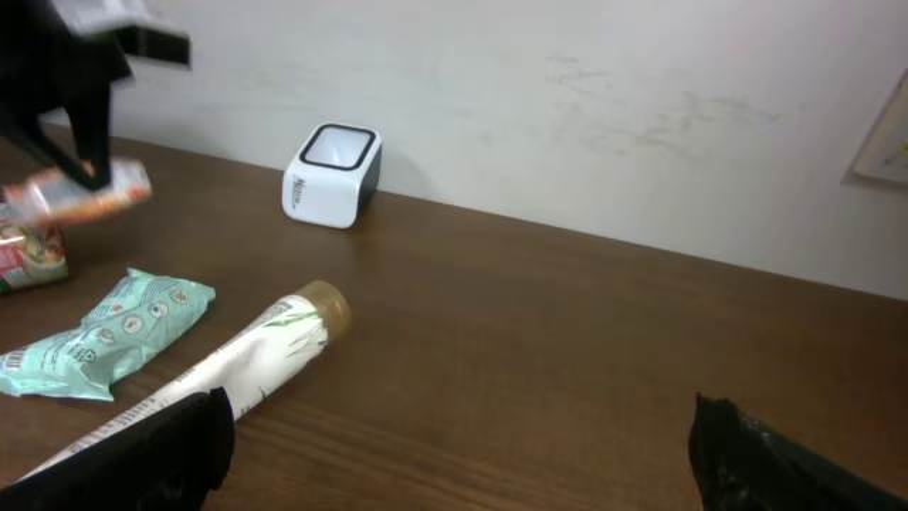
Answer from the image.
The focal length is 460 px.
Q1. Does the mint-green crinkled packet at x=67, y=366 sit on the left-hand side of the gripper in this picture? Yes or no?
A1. yes

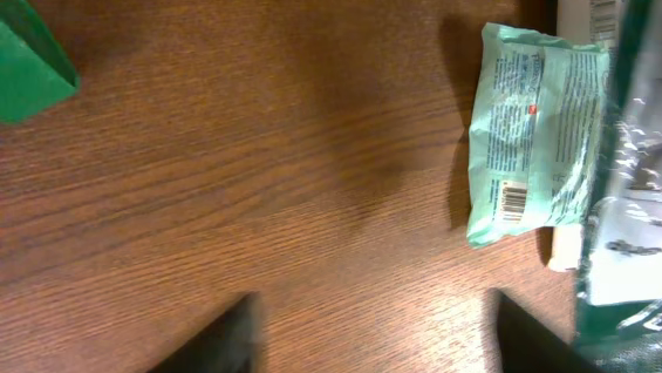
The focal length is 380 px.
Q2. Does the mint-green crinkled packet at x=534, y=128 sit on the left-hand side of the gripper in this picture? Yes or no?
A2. no

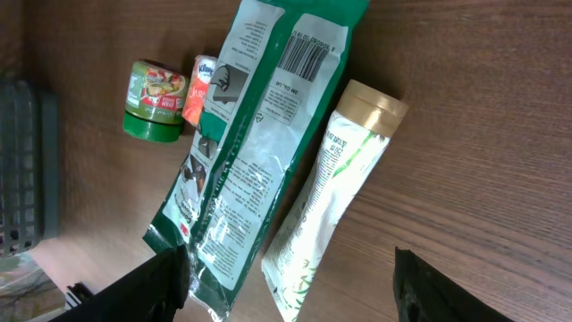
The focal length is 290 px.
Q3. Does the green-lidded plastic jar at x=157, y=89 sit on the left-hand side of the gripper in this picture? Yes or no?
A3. yes

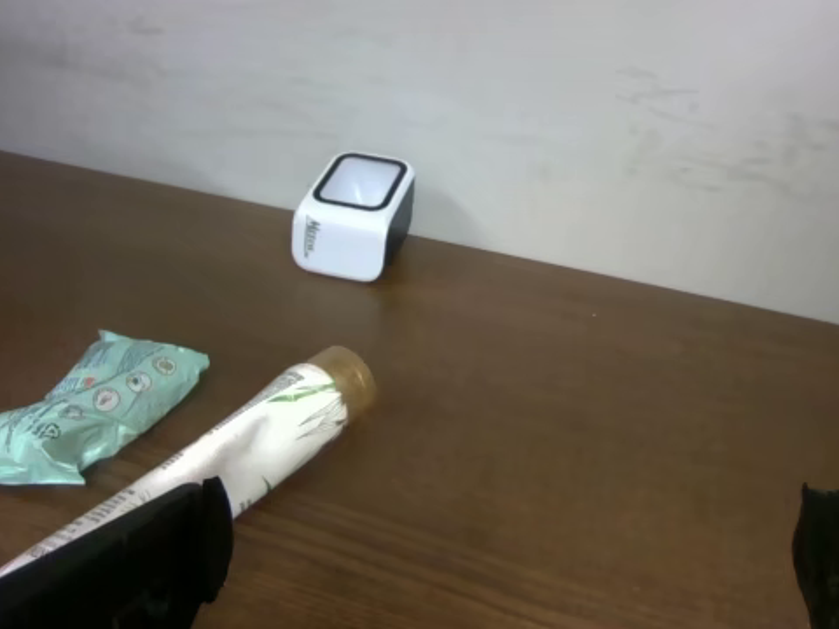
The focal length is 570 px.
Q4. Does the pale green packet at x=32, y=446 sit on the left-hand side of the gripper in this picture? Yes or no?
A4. yes

